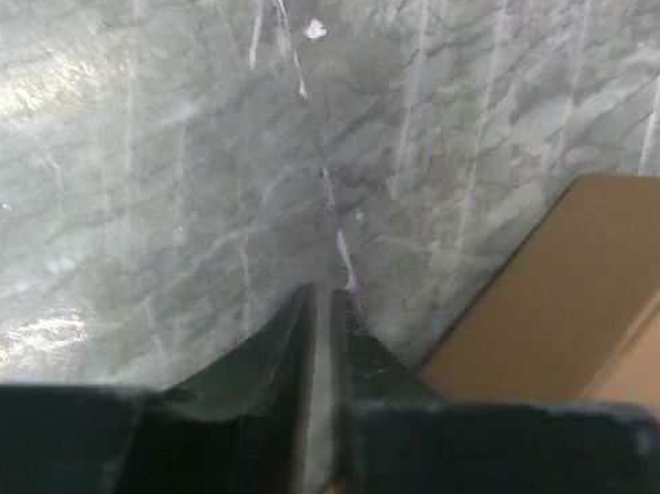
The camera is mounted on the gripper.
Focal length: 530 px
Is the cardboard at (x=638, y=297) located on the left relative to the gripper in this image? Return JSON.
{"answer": false}
